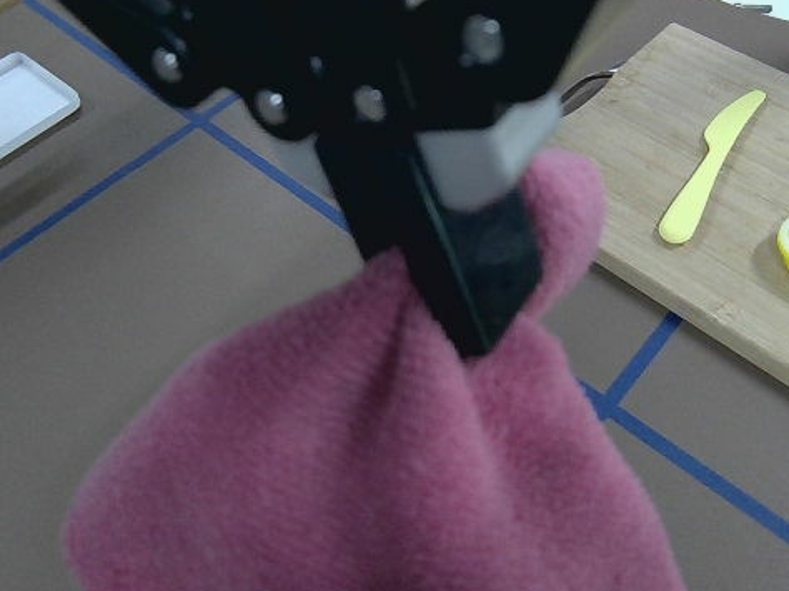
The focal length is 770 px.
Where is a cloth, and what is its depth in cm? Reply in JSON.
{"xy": [348, 488], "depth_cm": 16.4}
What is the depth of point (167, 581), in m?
0.17
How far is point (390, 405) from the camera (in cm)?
15.7
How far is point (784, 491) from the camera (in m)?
0.42
